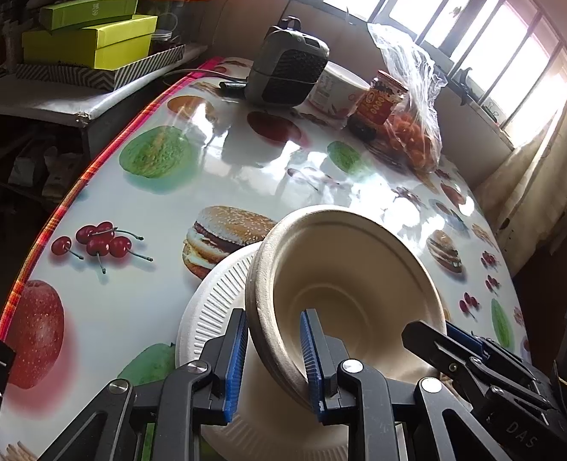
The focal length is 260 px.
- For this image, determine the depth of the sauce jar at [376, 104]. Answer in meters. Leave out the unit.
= 0.411
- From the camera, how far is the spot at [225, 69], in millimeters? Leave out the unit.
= 449
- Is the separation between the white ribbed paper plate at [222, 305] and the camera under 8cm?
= no
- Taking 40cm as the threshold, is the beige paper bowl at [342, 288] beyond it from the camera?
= no
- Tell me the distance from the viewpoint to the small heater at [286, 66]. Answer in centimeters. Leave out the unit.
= 32.5
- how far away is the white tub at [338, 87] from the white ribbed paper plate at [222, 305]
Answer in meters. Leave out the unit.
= 0.437
